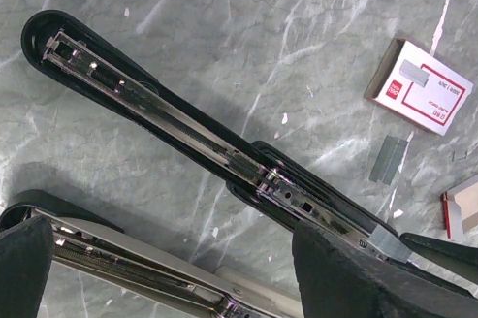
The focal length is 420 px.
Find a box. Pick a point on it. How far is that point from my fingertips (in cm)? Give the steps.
Where the fingertips would meet: at (170, 223), depth ≈ 14.9 cm
Box: at (416, 86), depth ≈ 26.0 cm
Forward = object depth - fingertip depth = 26.0 - 14.9 = 11.1 cm
Right of the fingertips ≈ 14.9 cm
Down from the fingertips ≈ -7.2 cm
Distance = √(forward² + right² + down²) = √(11.1² + 14.9² + (-7.2)²) = 19.9 cm
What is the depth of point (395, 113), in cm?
27.7
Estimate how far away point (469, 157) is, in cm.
31.2
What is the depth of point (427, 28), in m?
0.261
